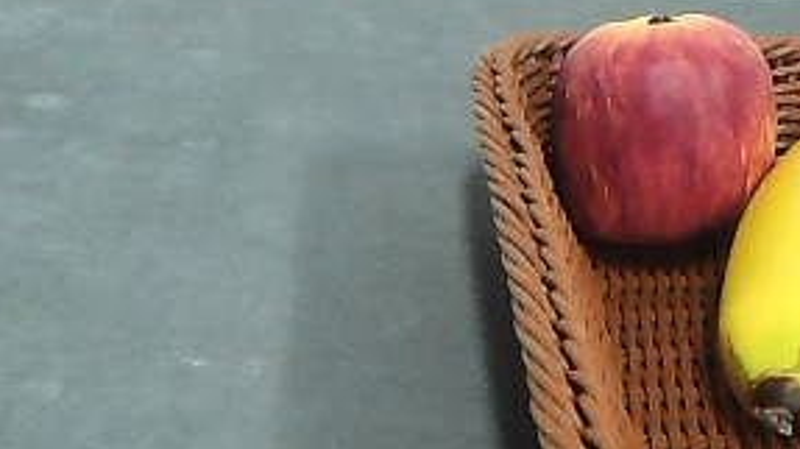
If every pixel's x is replaced by image width minus x, does the banana then sit to the right or left of the apple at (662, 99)? Left.
A tight bounding box around the apple must grow to also include the banana. Which side edge has to be pushed outward, the right or left one? Right.
Viewing this photo on a small screen that starts at the top and scrolls down, which of the banana or the apple comes into view last? The banana.
